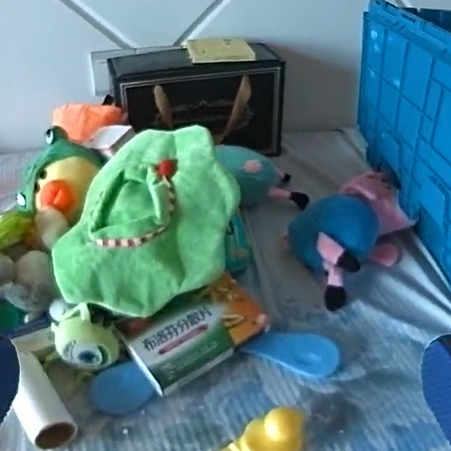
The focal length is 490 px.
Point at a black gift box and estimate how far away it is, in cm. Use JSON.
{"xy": [197, 104], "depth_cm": 80.7}
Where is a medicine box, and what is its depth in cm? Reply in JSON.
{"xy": [192, 342], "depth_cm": 50.2}
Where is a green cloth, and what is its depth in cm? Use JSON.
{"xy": [144, 232], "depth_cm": 49.3}
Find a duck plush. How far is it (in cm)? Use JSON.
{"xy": [52, 190], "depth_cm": 62.1}
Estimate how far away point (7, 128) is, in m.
0.940
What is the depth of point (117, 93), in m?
0.770
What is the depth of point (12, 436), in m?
0.427
